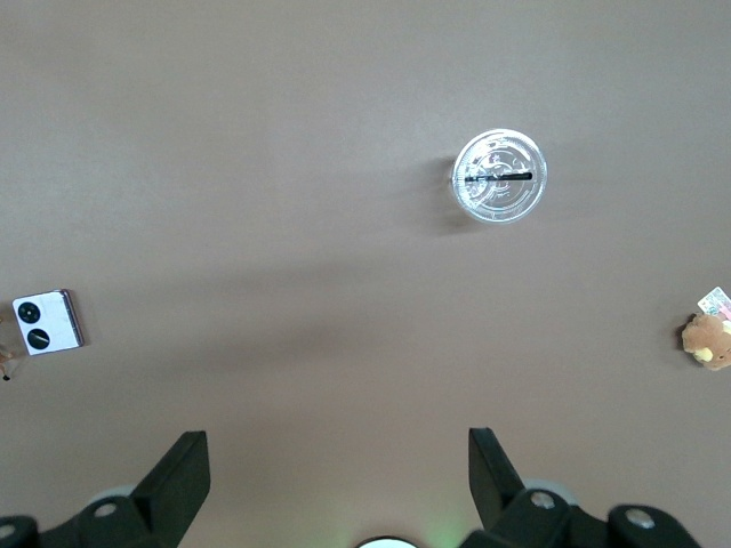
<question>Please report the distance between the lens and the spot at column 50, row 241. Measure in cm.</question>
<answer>61.6cm or so.</answer>
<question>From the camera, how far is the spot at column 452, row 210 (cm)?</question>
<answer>I'd say 60.0cm.</answer>
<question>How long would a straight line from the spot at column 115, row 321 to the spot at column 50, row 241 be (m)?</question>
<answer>Straight line: 0.142m.</answer>
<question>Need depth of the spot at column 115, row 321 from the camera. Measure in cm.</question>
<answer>That's 63.7cm.</answer>
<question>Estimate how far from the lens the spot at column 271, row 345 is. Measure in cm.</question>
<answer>Estimated at 64.0cm.</answer>
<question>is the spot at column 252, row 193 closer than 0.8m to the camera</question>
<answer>Yep</answer>
